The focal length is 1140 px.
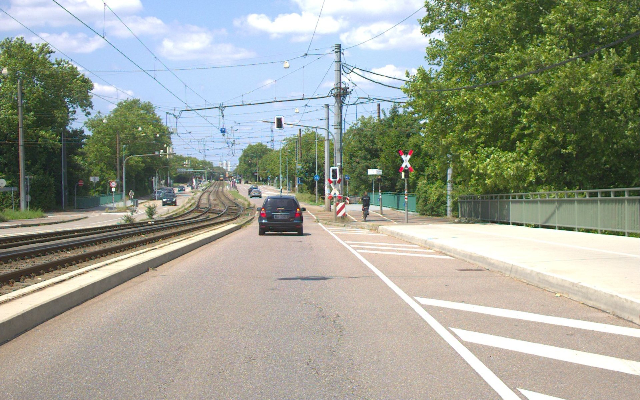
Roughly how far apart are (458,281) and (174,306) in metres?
5.90

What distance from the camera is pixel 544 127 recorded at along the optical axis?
146ft

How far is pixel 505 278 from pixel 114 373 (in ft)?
37.1

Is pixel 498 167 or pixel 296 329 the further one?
pixel 498 167

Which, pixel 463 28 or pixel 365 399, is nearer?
pixel 365 399

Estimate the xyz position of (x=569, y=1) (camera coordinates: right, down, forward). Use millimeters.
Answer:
(10377, -7991, 47185)

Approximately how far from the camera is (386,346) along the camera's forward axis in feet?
35.7

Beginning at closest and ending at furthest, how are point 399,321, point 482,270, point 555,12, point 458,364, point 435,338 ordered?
1. point 458,364
2. point 435,338
3. point 399,321
4. point 482,270
5. point 555,12

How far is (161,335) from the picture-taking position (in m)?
11.6

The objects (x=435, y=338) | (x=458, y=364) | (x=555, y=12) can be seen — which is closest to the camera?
(x=458, y=364)

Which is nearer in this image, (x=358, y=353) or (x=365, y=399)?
(x=365, y=399)

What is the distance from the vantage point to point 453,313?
1376 cm

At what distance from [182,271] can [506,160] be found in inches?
1018

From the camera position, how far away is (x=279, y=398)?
26.7 ft

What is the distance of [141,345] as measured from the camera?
35.7ft

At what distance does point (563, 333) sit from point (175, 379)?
4692 mm

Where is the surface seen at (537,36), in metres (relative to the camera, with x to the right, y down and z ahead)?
(10.52, -7.61, 54.72)

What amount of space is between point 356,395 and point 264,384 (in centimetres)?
77

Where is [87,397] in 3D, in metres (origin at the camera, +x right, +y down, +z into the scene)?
(-1.64, 1.42, 8.12)

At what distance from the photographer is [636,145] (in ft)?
146

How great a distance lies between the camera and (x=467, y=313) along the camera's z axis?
13.7 m

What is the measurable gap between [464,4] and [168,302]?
40.1 m

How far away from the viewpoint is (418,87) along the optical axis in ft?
157
